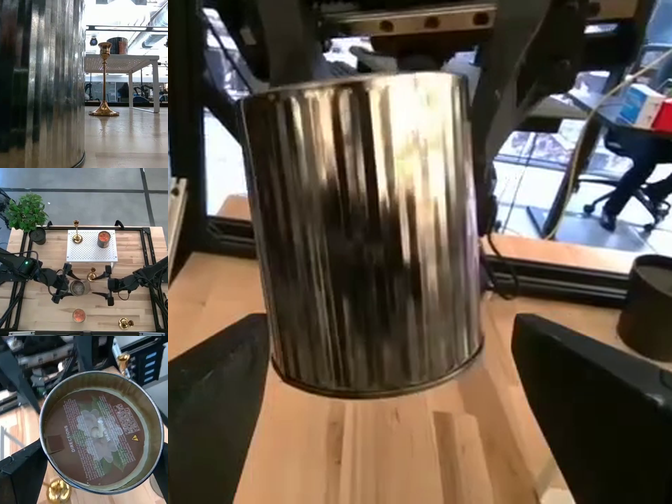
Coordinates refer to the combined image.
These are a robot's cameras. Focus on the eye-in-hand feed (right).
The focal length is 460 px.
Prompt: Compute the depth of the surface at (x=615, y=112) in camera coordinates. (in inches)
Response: 88.4 inches

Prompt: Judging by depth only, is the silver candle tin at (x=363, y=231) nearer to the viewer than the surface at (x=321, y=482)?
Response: yes

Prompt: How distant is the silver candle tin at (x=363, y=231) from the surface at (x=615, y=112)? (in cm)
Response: 240.9 centimetres

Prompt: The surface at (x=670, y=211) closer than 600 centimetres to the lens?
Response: yes

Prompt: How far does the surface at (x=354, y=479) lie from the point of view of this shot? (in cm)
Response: 37.1 centimetres

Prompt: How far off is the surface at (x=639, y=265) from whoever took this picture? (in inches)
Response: 24.6 inches

